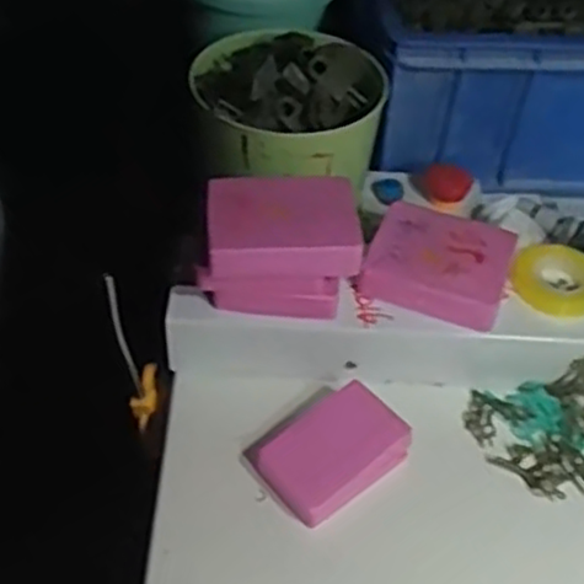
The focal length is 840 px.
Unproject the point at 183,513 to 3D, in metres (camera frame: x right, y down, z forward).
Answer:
(-0.054, 0.110, 0.418)

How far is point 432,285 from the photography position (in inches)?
18.09

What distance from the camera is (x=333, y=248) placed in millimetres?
414

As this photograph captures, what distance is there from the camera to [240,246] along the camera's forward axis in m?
0.415

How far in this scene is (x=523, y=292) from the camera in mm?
485

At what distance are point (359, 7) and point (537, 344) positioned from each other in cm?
32.1

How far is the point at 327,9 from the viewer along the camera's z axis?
0.641m

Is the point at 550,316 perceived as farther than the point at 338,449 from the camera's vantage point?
Yes

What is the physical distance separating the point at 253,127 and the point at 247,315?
0.103 meters

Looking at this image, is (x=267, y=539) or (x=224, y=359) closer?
(x=267, y=539)

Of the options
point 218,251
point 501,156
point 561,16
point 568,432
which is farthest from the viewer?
point 501,156

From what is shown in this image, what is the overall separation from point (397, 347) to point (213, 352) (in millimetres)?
104

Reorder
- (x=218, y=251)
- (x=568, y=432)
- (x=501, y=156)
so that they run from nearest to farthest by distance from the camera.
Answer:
1. (x=218, y=251)
2. (x=568, y=432)
3. (x=501, y=156)

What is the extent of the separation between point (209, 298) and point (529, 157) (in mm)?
278

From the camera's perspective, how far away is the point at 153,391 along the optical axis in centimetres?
50.0

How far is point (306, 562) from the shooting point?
413 millimetres

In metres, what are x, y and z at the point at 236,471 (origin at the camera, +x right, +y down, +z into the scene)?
(-0.029, 0.094, 0.440)

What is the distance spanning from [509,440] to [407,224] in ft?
0.447

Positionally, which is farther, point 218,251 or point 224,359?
point 224,359

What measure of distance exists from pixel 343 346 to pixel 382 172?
0.524 ft

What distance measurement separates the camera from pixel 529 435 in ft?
1.515

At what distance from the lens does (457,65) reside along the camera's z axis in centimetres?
53.3

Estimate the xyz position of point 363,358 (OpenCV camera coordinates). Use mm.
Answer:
(41, 38, 475)
